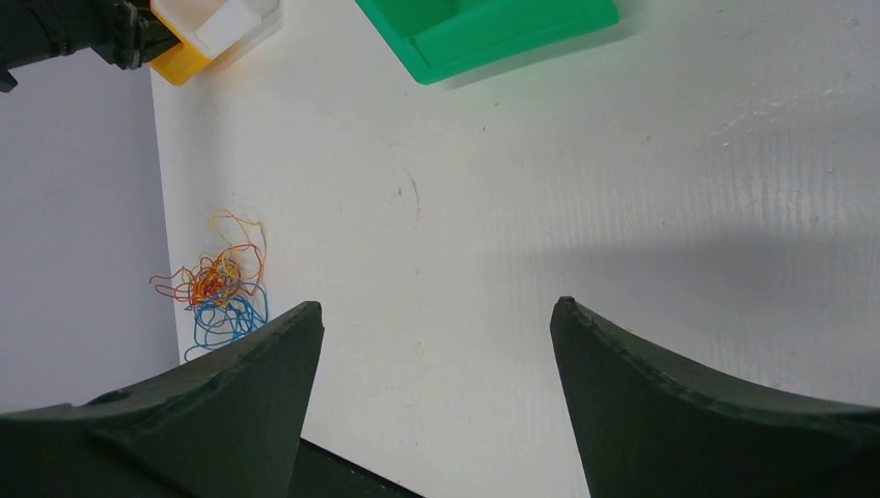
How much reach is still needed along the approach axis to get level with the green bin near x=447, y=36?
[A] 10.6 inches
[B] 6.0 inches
[B] 6.0 inches
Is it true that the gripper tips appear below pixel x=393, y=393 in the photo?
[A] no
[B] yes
[A] no
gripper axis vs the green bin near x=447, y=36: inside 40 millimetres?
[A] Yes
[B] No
[A] Yes
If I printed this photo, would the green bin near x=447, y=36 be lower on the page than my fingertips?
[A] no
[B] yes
[A] no
